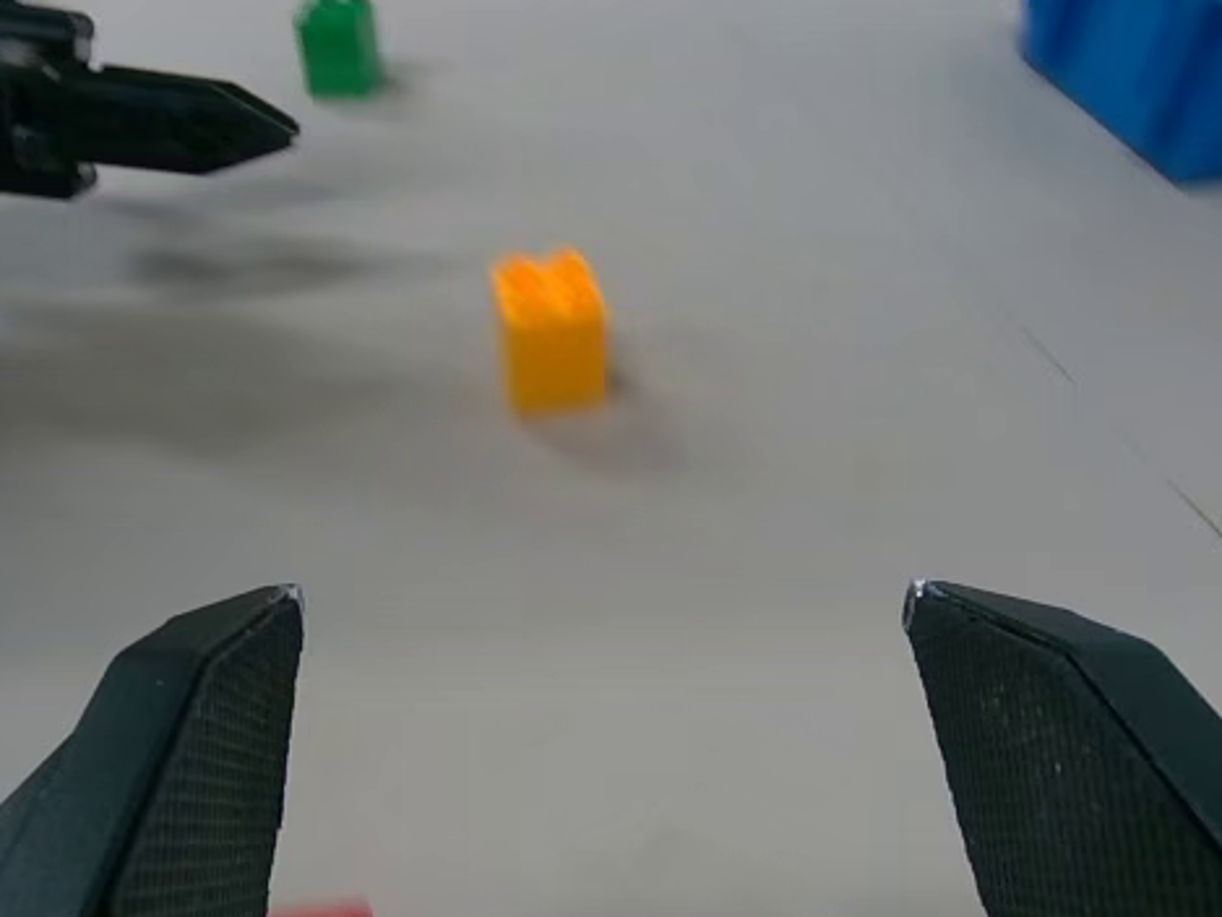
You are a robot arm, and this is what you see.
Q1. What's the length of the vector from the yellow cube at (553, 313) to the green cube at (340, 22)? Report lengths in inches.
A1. Best guess: 9.0 inches.

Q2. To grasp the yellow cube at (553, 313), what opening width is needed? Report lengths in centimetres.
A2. 3.0 centimetres

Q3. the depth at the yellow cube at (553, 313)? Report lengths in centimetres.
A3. About 28.7 centimetres from the camera.

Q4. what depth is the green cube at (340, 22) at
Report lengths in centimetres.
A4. I'd estimate 43.3 centimetres.

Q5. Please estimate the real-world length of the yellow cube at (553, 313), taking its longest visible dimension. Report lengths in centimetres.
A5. It's about 4.7 centimetres long.

